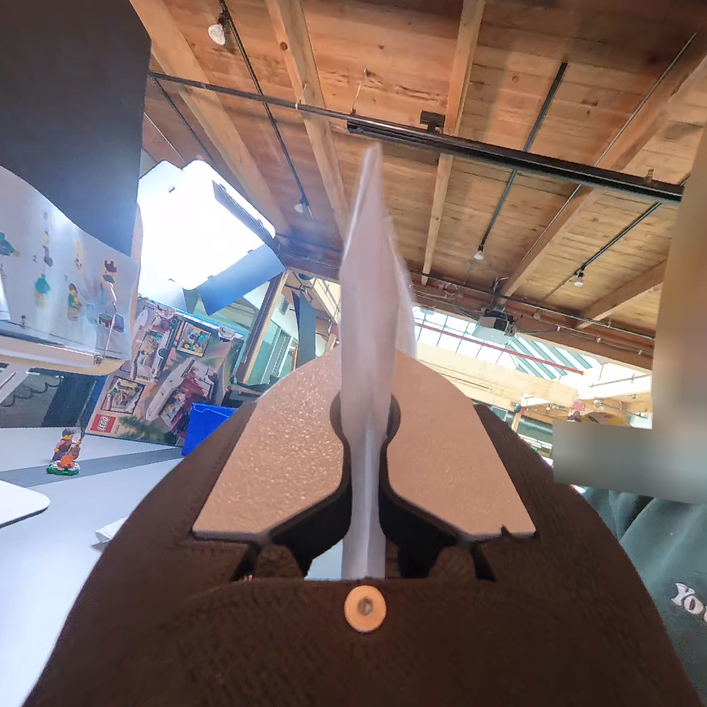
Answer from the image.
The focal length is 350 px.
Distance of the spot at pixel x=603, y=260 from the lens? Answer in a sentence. The spot at pixel x=603, y=260 appears at a camera distance of 388.3 centimetres.
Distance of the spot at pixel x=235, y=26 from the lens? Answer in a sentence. The spot at pixel x=235, y=26 appears at a camera distance of 292.4 centimetres.
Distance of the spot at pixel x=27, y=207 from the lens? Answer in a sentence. The spot at pixel x=27, y=207 appears at a camera distance of 31.3 centimetres.
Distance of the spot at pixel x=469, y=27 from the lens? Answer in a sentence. The spot at pixel x=469, y=27 appears at a camera distance of 206.9 centimetres.
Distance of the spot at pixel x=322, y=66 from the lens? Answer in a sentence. The spot at pixel x=322, y=66 appears at a camera distance of 294.4 centimetres.
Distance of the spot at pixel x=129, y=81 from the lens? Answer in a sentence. The spot at pixel x=129, y=81 appears at a camera distance of 47.4 centimetres.
